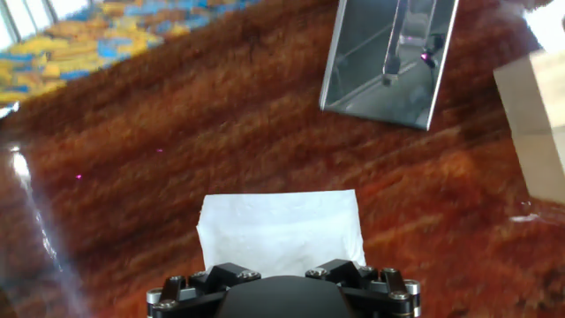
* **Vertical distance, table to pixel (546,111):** 6.0 cm
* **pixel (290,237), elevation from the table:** 16.8 cm
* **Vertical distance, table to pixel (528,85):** 4.8 cm
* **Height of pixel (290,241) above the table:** 16.9 cm
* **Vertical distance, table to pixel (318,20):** 0.0 cm
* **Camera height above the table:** 36.6 cm
